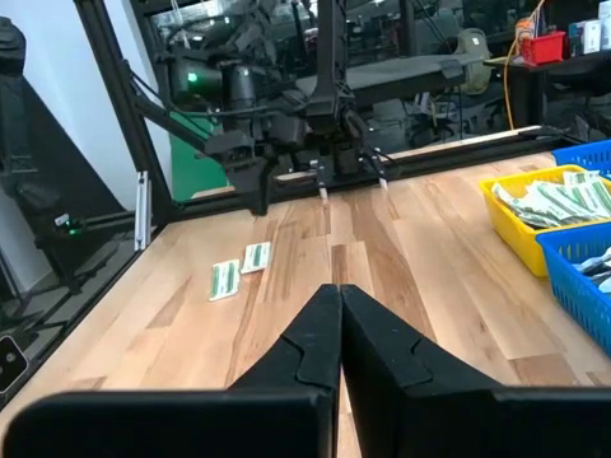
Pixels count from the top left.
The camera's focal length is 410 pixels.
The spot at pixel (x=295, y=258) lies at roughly 0.5 metres from the camera.
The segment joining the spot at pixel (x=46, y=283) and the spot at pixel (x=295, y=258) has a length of 3.0 metres.
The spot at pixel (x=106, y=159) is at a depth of 3.3 metres.
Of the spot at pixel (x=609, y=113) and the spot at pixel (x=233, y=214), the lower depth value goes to the spot at pixel (x=233, y=214).
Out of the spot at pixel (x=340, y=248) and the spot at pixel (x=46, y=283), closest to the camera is the spot at pixel (x=340, y=248).
